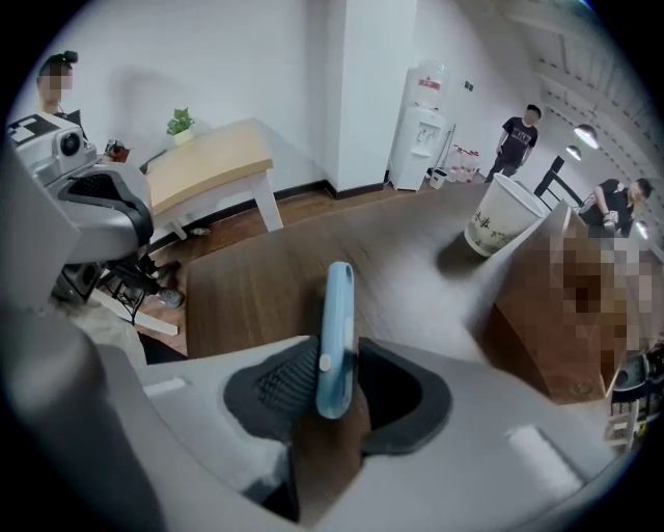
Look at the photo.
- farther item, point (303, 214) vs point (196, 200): point (303, 214)
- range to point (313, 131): 40 inches
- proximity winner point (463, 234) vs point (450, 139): point (463, 234)
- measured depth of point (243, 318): 5 inches
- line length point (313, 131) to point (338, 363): 57 inches
